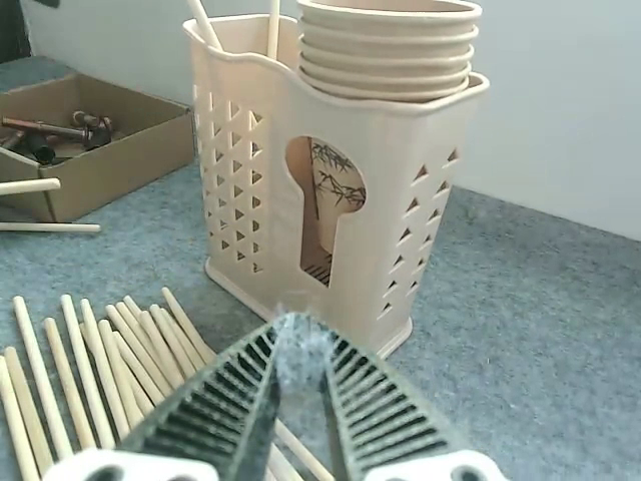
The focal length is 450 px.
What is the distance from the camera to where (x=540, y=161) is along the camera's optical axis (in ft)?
1.39

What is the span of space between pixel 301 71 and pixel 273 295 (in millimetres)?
137

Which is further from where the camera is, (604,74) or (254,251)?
(604,74)

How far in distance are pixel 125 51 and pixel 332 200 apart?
0.51m

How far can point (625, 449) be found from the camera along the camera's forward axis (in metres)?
0.24

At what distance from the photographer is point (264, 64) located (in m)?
0.19

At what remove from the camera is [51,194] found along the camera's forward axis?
322 mm

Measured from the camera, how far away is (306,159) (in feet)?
0.71

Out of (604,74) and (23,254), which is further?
(604,74)

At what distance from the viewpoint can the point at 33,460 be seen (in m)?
0.20

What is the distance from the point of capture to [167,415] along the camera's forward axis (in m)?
0.09

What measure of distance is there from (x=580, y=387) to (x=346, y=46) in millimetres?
236

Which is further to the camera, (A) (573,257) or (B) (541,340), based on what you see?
(A) (573,257)

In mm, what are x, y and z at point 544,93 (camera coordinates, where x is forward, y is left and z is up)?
(394, -185, 128)

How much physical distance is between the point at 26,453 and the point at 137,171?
9.57 inches

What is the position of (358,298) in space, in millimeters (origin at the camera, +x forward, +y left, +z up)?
(224, -13, -28)

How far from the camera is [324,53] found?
16.9 centimetres

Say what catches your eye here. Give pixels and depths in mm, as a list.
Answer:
- basket (250, 180): 238 mm
